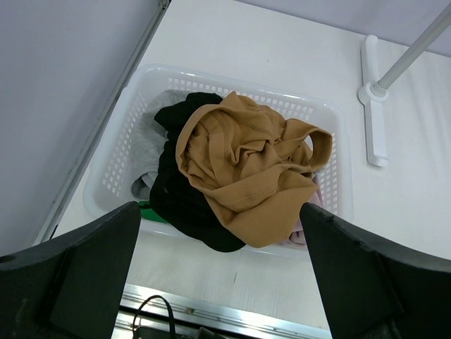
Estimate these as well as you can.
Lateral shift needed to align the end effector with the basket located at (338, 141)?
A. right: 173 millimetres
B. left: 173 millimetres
A. right: 173 millimetres

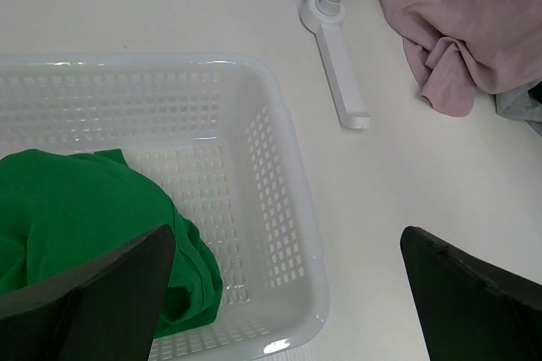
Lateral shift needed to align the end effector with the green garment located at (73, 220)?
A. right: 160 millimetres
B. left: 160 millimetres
B. left: 160 millimetres

